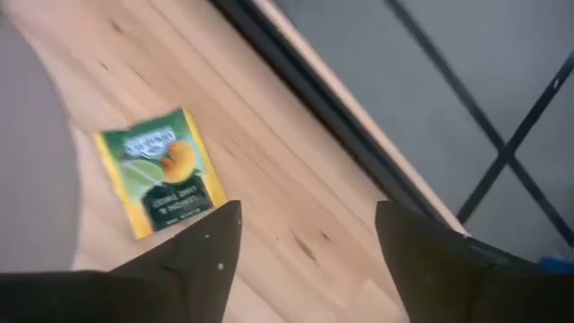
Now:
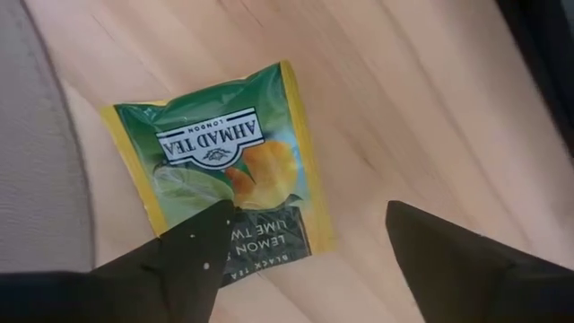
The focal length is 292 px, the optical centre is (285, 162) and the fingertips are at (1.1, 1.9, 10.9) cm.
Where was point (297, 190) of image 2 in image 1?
[197, 166]
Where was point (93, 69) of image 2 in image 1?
[87, 116]
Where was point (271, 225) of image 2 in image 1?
[187, 190]
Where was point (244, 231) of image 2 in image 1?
[172, 196]
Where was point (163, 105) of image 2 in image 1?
[125, 129]
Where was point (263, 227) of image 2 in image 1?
[182, 192]
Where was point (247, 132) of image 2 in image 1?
[169, 137]
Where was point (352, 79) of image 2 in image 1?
[215, 112]
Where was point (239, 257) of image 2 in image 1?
[171, 212]
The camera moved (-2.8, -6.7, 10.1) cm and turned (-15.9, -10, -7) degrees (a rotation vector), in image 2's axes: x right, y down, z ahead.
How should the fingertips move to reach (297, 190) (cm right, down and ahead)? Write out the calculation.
Match in image 1: (197, 166)
Lens distortion: small
With the camera's turn undone = (197, 166) rotated by (15.9, 10, 7) degrees = (253, 77)
Disparity in y = 77 - 190 = -113 px
Pixels from centre = 77 - 162 = -85 px
Depth = (focal length × move down - pixels from centre × move ahead) / disparity = (292 × (-6.7) - (-85) × 10.1) / (-113) = (-1956.4 - (-858.5)) / (-113) = -1097.9 / (-113) = 9.7 cm
Right of the camera = (x - centre x) × depth / focal length = (297 - 285) × 9.7 / 292 = 0.4 cm
Down from the camera = (y - centre y) × depth / focal length = (190 - 162) × 9.7 / 292 = 0.9 cm
From the fingertips = (right, down, depth) - fingertips = (0.4, 0.9, 9.7) - (1.1, 1.9, 10.9) = (-0.7, -1.0, -1.2) cm
Between the fingers? maybe
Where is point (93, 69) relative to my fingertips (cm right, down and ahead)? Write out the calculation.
Match in image 1: (87, 116)
Lens distortion: small
With the camera's turn undone = (87, 116) rotated by (15.9, 10, 7) degrees = (152, 14)
Disparity in x = 152 - 93 = 59 px
Pixels from centre = 152 - 285 = -133 px
Depth = (focal length × move right - pixels from centre × move ahead) / disparity = (292 × (-2.8) - (-133) × 10.1) / 59 = (-817.6 - (-1343.3)) / 59 = 525.7 / 59 = 8.9 cm
Right of the camera = (x - centre x) × depth / focal length = (93 - 285) × 8.9 / 292 = -5.9 cm
Down from the camera = (y - centre y) × depth / focal length = (69 - 162) × 8.9 / 292 = -2.8 cm
From the fingertips = (right, down, depth) - fingertips = (-5.9, -2.8, 8.9) - (1.1, 1.9, 10.9) = (-7.0, -4.7, -2.0) cm
Between the fingers? no
